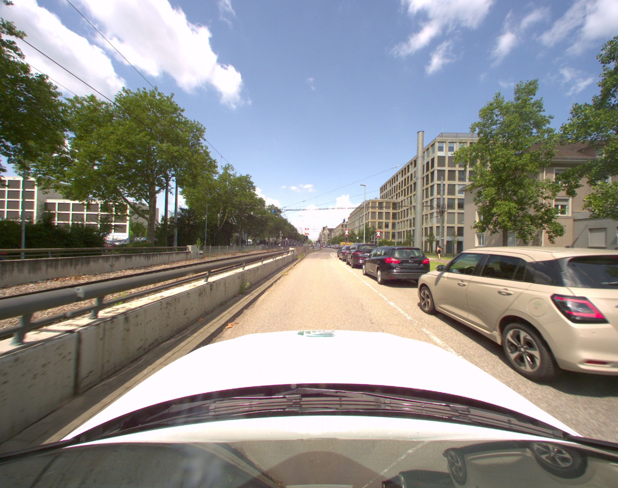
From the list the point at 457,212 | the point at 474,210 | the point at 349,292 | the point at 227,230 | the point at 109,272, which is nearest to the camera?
the point at 349,292

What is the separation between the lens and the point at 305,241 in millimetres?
51635

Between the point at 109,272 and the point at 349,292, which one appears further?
the point at 109,272

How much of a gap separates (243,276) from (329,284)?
3.25m

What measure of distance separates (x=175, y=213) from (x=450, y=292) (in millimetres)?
40088

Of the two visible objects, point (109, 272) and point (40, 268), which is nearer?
point (40, 268)

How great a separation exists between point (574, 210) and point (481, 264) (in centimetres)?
2930

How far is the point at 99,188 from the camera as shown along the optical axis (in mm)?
22425

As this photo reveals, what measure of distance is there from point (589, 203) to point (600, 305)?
15.8m

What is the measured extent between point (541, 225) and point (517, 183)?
4500 mm

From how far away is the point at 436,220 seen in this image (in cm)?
6064

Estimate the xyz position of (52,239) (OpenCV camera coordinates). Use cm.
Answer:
(-2124, -29, 1881)

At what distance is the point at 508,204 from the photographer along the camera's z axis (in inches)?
759

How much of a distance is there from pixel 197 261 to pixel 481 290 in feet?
66.9

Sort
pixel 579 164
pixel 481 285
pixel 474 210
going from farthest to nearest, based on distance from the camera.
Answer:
1. pixel 474 210
2. pixel 579 164
3. pixel 481 285

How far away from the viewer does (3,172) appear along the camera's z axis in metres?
17.0

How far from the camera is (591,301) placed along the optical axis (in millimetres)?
2271

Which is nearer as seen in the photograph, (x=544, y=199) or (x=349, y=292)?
(x=349, y=292)

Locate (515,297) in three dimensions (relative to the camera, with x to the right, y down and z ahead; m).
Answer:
(2.42, 0.65, 2.77)

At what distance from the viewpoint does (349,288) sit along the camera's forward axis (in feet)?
25.7

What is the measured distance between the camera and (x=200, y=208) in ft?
148

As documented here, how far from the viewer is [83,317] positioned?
242cm

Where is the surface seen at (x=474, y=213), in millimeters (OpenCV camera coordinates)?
(21910, -3885, 31392)
